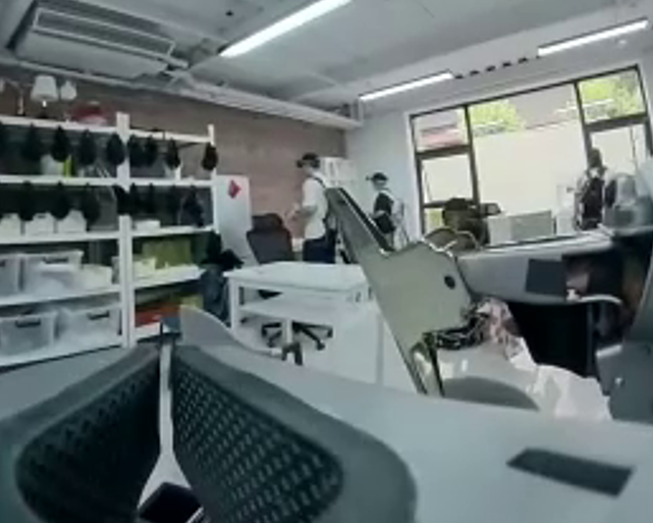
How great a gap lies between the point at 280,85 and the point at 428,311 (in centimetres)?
495.2

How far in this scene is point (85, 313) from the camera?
2401 mm

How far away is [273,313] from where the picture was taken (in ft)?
7.525

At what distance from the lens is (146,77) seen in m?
3.155

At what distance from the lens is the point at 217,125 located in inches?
160.38

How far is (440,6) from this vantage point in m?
3.199

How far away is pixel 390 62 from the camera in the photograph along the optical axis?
4.242m

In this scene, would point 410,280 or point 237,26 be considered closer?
point 410,280

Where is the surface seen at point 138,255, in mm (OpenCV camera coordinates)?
(-1506, -2, 2920)

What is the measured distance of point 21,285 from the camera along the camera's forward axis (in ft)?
6.627

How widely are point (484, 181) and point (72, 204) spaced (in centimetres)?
540.9

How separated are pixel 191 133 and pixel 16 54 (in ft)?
6.618

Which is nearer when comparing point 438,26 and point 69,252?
point 69,252

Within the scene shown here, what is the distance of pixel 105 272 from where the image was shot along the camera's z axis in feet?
8.288

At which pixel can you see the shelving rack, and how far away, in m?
(13,260), 1.928 m

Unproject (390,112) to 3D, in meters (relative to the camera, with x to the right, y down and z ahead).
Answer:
(1.010, -2.079, 5.557)

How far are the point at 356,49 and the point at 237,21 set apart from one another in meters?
1.561

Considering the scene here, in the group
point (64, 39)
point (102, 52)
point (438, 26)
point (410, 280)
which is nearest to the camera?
point (410, 280)
